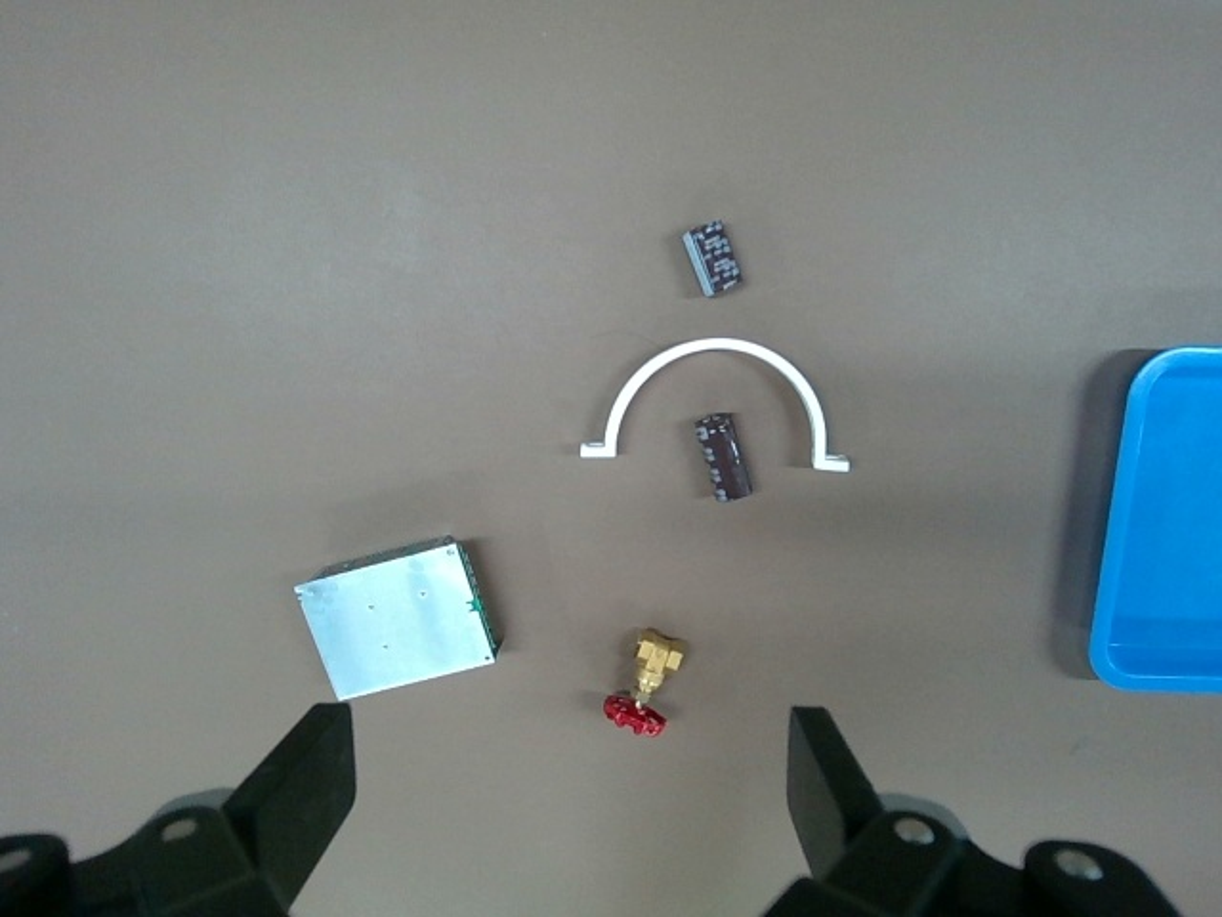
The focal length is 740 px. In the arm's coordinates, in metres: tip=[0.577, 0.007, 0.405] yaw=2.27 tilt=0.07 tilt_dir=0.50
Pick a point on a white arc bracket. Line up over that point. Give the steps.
White arc bracket: pixel (592, 449)
Going straight down, the gripper lands at: (611, 463)
Gap right in the picture ≈ -0.013 m
Gap up in the picture ≈ 0.015 m
Picture right, in the arm's axes = (cos(yaw), sin(yaw)) = (cos(2.27), sin(2.27)) = (-0.644, 0.765)
Picture up, in the arm's axes = (-sin(yaw), cos(yaw)) = (-0.765, -0.644)
Move = gap right * picture right + gap up * picture up = -0.013 * (-0.644, 0.765) + 0.015 * (-0.765, -0.644) = (-0.003, -0.020) m
Goal = tip + move = (0.577, 0.007) + (-0.003, -0.020) = (0.574, -0.013) m
Length of the move = sqrt((-0.003)^2 + (-0.020)^2) = 0.02022 m
Already lined up (within 0.02 m)? 0.02022 >= 0.02, so no
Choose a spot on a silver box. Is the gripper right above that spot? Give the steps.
Silver box: pixel (396, 619)
Going straight down, the gripper lands at: (611, 463)
Gap right in the picture ≈ -0.165 m
Gap up in the picture ≈ -0.112 m
Picture right, in the arm's axes = (cos(yaw), sin(yaw)) = (cos(2.27), sin(2.27)) = (-0.644, 0.765)
Picture up, in the arm's axes = (-sin(yaw), cos(yaw)) = (-0.765, -0.644)
Move = gap right * picture right + gap up * picture up = -0.165 * (-0.644, 0.765) + (-0.112) * (-0.765, -0.644) = (0.192, -0.054) m
Goal = tip + move = (0.577, 0.007) + (0.192, -0.054) = (0.769, -0.047) m
Length of the move = sqrt(0.192^2 + (-0.054)^2) = 0.199 m
Lined up (within 0.02 m)? 0.199 >= 0.02, so no
